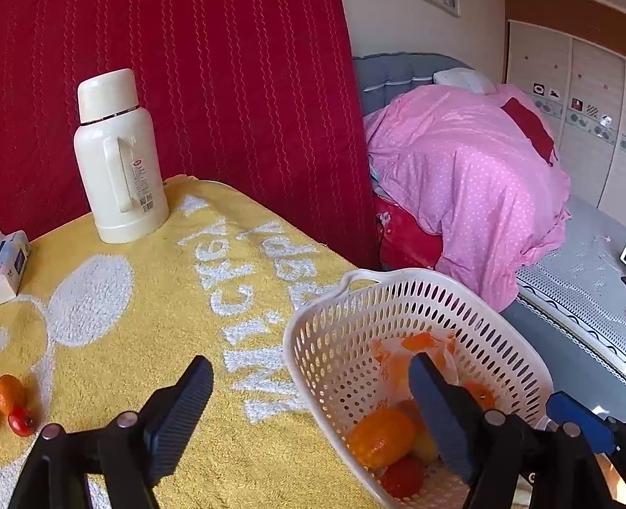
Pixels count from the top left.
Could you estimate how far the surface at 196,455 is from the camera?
16.2 cm
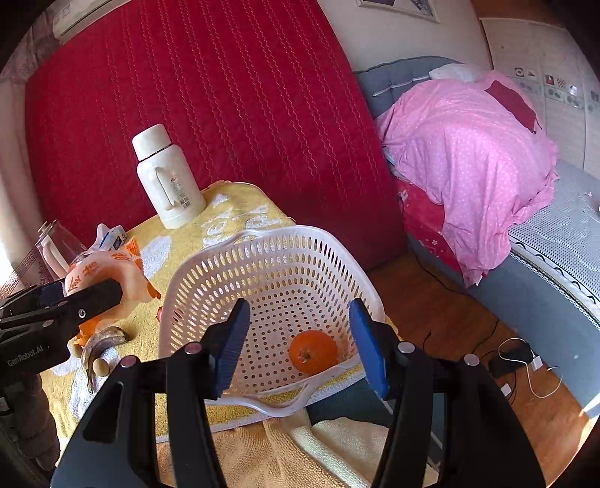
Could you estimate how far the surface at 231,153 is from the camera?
85.7 cm
